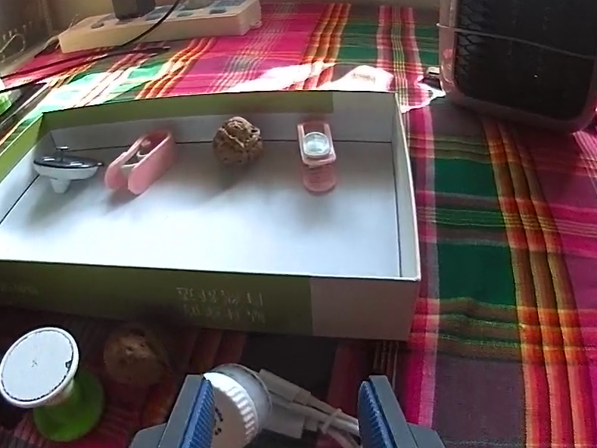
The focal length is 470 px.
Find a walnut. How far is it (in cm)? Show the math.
Position in the image: (238, 141)
Edge pixels: (222, 162), (253, 124)
Size in the image = √((253 − 222)² + (162 − 124)²) = 49 px
Physical size ≈ 2.7 cm
Distance from the camera = focal length × physical size ÷ size in the image = 470 × 2.7 ÷ 49 = 25.9 cm
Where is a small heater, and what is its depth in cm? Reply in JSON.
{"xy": [528, 22], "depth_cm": 22.7}
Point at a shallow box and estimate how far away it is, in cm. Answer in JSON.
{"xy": [172, 294], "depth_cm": 17.3}
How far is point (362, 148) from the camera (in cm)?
26.6
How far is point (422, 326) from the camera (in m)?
0.181
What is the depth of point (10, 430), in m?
0.161
